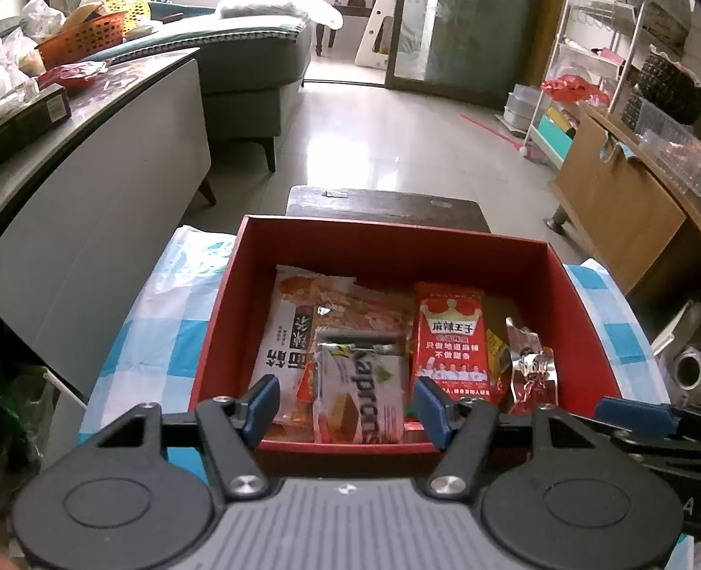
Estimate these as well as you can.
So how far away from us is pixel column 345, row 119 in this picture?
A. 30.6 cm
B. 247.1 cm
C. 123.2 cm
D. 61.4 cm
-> C
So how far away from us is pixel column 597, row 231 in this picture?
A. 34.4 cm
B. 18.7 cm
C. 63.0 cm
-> C
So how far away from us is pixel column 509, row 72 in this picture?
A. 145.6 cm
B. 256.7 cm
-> A
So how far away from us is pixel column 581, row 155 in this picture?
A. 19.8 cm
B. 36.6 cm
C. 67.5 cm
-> C
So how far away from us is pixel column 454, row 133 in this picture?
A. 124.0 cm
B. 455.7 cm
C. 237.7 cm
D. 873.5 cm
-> A
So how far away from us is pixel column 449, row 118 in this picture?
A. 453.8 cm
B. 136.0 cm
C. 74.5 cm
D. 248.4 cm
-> B
